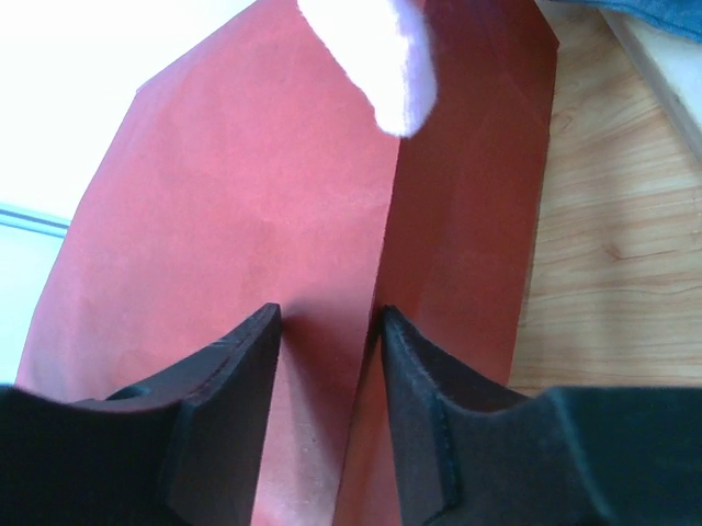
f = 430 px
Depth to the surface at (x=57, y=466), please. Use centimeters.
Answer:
3.9 cm
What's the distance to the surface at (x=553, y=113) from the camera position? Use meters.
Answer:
0.225 m
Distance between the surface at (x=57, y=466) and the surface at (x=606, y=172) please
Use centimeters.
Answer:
22.8 cm
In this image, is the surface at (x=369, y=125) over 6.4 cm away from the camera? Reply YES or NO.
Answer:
YES
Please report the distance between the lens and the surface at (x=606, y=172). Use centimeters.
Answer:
20.0 cm
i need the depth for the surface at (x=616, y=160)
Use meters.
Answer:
0.199 m
